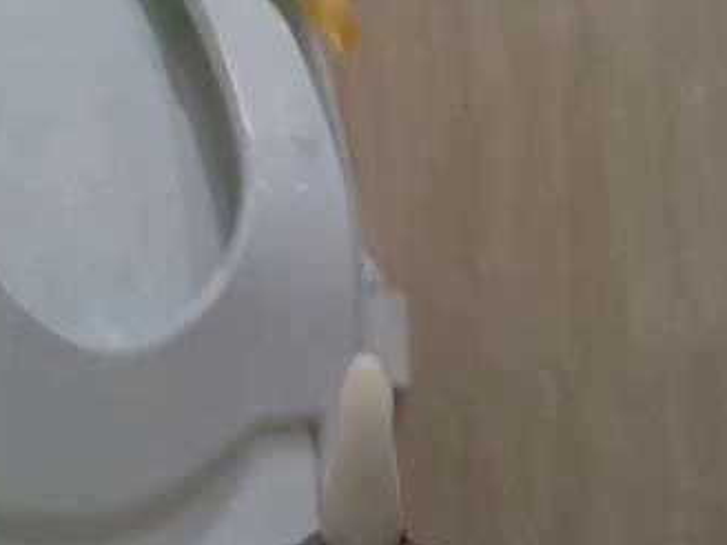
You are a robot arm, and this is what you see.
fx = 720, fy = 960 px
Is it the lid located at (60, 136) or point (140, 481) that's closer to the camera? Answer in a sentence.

The nearer one is point (140, 481).

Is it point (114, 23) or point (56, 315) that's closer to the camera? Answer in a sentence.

The nearer one is point (56, 315).

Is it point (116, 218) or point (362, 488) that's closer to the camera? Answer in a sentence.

The nearer one is point (362, 488).

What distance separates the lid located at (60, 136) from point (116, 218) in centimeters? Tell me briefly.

approx 5.4 centimetres

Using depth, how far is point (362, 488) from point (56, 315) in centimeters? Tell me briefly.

roughly 30.1 centimetres

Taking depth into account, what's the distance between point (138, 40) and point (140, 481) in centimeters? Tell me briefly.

approx 25.9 centimetres

